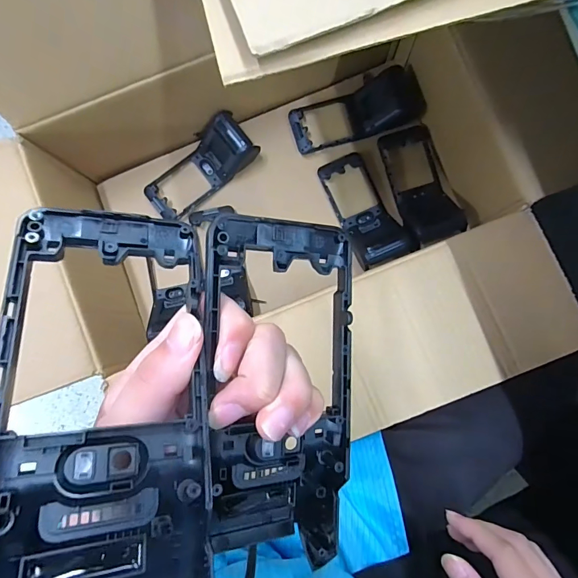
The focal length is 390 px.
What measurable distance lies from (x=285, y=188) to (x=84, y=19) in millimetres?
312

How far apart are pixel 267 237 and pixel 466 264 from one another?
0.322 metres

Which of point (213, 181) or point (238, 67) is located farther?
point (213, 181)

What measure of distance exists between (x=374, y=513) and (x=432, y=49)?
0.569m

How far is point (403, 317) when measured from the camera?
1.389 feet

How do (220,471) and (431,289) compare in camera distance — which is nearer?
(220,471)

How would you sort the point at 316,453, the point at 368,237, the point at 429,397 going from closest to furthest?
the point at 316,453 < the point at 429,397 < the point at 368,237

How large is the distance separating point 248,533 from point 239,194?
0.480 meters

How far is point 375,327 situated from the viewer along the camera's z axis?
0.426 m

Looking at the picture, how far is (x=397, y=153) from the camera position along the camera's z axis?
596mm

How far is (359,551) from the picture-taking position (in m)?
0.341

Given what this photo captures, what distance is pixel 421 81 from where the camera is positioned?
0.562m

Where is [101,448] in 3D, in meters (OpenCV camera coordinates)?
(-0.065, 0.055, 0.133)

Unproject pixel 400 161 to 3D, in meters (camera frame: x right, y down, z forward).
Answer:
(0.171, -0.197, 0.594)

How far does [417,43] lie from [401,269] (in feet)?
1.133

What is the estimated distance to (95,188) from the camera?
2.022ft

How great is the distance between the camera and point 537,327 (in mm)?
402

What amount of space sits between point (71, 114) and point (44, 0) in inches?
4.69

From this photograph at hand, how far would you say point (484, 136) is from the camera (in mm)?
494

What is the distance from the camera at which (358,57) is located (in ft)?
1.947

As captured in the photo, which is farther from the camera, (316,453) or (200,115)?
(200,115)

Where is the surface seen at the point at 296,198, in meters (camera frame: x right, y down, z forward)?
(0.011, -0.140, 0.596)

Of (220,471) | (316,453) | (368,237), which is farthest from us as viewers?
(368,237)
